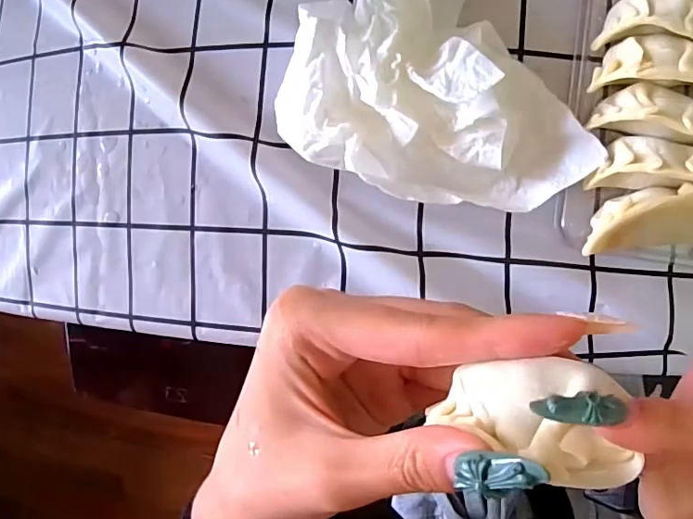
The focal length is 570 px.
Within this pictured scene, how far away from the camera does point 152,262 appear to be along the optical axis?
0.28 meters

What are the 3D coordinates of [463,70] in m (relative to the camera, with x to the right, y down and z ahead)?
(0.043, -0.073, 0.206)

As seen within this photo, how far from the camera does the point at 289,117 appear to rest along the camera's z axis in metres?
0.23

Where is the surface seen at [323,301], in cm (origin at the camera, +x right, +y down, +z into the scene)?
(-0.6, 1.2, 15.8)

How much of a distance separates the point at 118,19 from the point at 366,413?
9.17 inches

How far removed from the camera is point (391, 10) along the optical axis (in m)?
0.22

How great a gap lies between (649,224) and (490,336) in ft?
0.38

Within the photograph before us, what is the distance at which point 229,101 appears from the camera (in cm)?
25.9

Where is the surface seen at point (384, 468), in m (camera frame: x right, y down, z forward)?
(0.008, 0.052, 0.136)

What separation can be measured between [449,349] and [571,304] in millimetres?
124

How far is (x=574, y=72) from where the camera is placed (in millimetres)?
225

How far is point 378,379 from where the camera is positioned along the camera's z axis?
175mm

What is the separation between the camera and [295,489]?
5.85 inches

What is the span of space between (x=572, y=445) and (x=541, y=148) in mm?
141

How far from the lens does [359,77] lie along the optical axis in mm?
217

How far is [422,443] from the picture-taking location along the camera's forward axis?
131 mm
